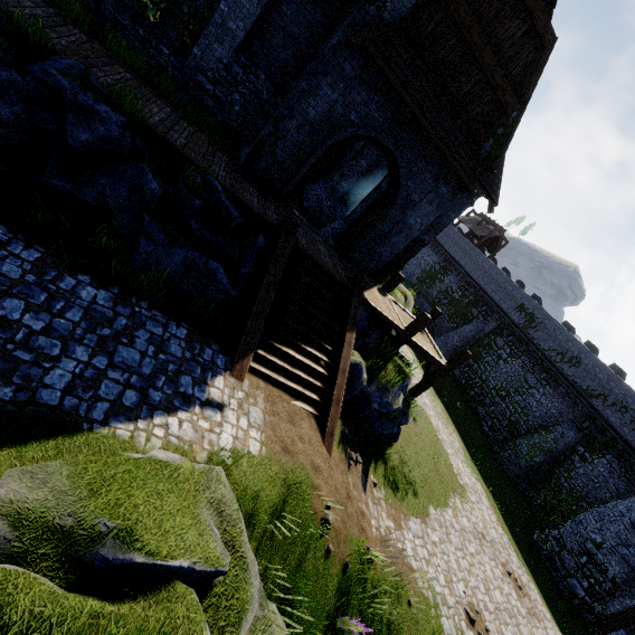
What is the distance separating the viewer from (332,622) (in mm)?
7154

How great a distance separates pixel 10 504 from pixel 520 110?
599 inches

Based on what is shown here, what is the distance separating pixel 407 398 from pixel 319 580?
340 inches

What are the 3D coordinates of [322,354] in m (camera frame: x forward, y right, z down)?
(10.03, 0.15, 1.07)

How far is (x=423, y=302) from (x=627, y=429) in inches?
788

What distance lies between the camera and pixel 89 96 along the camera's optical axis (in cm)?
673

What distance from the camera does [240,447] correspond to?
6.58 meters

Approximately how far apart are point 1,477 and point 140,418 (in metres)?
1.79

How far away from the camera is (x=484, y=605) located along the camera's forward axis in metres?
12.2

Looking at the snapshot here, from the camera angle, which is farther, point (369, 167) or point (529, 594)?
point (369, 167)

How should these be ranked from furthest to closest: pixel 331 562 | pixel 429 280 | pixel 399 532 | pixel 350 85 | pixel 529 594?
pixel 429 280, pixel 529 594, pixel 399 532, pixel 350 85, pixel 331 562

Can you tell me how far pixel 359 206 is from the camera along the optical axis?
1650cm

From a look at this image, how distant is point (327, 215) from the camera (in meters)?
21.0

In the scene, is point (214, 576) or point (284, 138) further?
point (284, 138)

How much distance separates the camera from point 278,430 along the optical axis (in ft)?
25.7

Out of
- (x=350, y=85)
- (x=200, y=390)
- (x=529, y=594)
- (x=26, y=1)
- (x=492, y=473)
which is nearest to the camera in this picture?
(x=200, y=390)

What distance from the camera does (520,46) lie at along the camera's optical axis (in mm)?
10695

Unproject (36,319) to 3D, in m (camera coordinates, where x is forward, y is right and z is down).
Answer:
(5.45, -4.20, 0.04)

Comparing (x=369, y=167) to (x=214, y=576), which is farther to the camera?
(x=369, y=167)

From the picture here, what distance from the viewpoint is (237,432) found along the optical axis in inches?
268

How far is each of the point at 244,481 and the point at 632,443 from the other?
27955 millimetres

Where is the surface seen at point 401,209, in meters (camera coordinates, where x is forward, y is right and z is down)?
(13.13, 3.09, -3.90)

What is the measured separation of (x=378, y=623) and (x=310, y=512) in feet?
10.9
